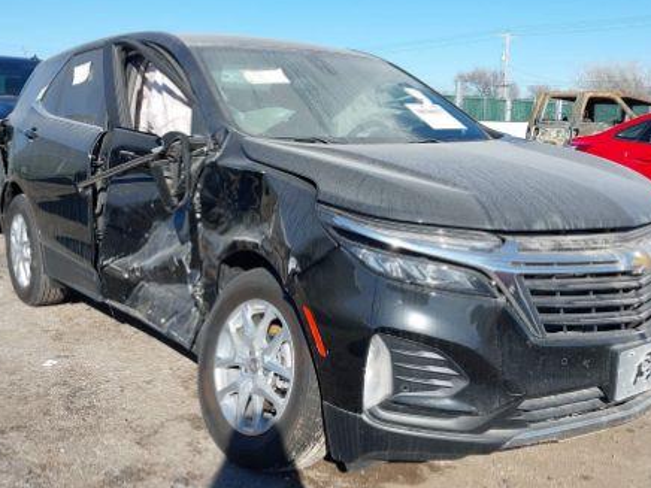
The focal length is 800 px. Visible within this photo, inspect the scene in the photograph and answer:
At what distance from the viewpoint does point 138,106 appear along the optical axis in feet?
14.0

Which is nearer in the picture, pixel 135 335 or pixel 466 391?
pixel 466 391

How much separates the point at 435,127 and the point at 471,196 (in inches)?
54.1

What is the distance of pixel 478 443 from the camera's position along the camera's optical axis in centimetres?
253

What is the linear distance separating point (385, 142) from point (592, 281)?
4.12 ft

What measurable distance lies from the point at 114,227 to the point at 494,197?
83.4 inches

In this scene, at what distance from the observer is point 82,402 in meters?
3.82

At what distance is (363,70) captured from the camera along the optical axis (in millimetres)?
4327

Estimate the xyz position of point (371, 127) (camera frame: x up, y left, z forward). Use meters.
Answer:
(0.55, -0.21, 3.78)

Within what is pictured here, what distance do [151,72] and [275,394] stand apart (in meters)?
2.04

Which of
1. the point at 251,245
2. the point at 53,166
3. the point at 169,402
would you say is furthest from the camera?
the point at 53,166

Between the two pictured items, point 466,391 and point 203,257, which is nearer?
point 466,391

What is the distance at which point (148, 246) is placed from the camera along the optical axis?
12.4 feet

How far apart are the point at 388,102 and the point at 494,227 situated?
165 cm

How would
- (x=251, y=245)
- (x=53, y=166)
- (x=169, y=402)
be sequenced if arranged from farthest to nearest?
(x=53, y=166) > (x=169, y=402) > (x=251, y=245)

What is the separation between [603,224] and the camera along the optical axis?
9.04ft

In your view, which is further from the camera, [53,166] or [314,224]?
[53,166]

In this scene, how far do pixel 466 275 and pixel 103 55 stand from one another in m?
2.79

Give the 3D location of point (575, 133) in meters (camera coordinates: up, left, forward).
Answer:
(1.83, -4.13, 13.40)

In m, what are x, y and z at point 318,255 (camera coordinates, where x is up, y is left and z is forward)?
(-0.04, 0.02, 2.69)

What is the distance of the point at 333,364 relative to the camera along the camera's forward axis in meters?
2.62

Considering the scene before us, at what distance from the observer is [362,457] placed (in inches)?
104

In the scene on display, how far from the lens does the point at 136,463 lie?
320 cm
